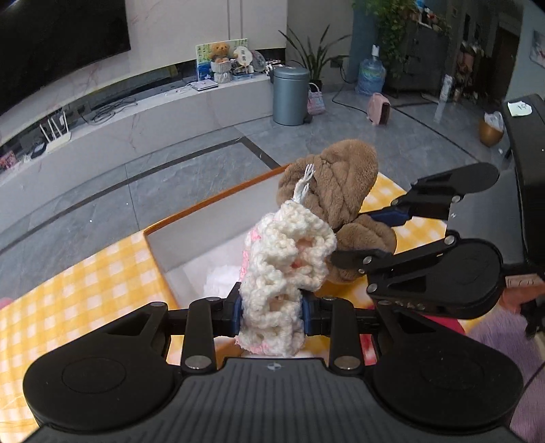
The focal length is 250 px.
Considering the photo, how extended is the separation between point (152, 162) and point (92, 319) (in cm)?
123.0

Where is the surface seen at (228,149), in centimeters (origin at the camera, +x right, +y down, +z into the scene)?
(-25.9, -45.2, 142.7)

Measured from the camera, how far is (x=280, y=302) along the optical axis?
117 mm

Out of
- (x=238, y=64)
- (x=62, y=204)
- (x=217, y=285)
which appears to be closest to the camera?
(x=217, y=285)

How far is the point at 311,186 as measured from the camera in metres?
0.221

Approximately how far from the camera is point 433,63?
204.0 cm

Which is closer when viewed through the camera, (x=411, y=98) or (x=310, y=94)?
(x=310, y=94)

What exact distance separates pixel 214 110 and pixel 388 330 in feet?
5.426

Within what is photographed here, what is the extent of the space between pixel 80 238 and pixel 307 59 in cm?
185.5

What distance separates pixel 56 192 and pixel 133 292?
1390 mm

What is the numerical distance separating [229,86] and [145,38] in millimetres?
652

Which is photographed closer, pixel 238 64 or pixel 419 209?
pixel 419 209

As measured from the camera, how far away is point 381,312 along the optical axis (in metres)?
0.086

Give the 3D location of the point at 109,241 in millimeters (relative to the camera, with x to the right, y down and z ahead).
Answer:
(-735, 64, 979)

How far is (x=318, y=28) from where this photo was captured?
5.154 feet

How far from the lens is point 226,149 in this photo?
1.434m

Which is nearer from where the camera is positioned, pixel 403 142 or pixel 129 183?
pixel 129 183

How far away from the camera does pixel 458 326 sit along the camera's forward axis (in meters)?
0.228

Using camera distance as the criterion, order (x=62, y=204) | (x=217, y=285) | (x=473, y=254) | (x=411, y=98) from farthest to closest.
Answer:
(x=411, y=98), (x=62, y=204), (x=217, y=285), (x=473, y=254)

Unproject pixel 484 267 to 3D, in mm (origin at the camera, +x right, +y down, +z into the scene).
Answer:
(112, 21, 98)

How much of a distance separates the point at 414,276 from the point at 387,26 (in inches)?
102.65

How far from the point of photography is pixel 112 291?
14.97 inches

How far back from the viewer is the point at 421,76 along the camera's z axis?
6.863 ft
